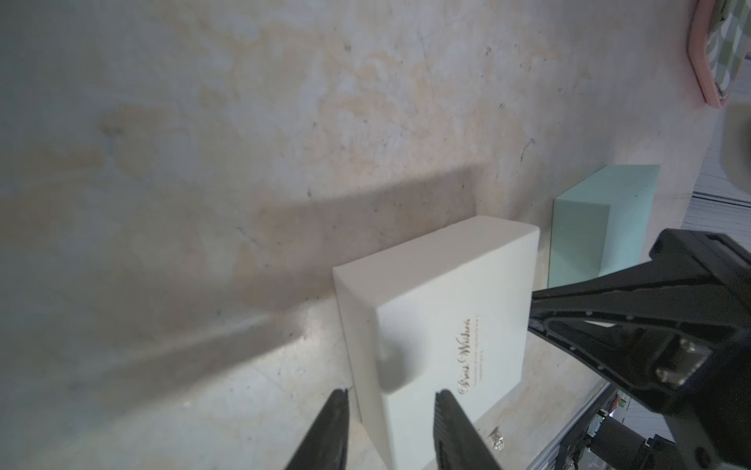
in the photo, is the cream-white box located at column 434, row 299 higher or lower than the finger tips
Higher.

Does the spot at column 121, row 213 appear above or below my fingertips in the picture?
Above.

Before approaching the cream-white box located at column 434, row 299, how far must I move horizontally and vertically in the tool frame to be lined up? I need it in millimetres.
Right 19 mm / up 28 mm.

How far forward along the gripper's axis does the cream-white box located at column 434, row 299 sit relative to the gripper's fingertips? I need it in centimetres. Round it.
2 cm.

